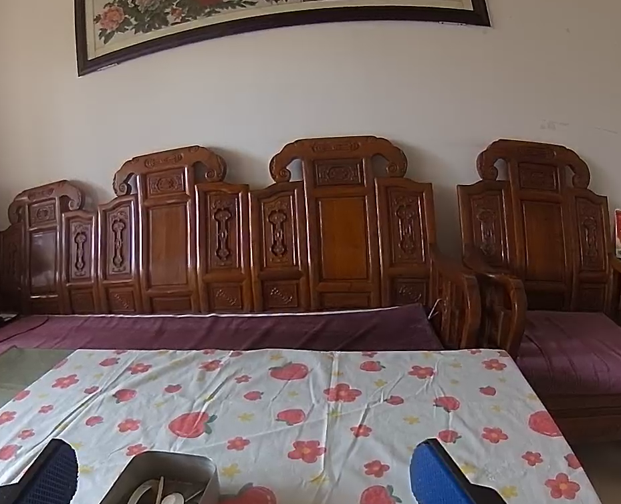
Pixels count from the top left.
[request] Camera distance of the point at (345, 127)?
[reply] 1.6 m
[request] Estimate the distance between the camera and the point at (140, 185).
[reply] 1.7 m
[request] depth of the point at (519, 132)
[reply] 1.5 m
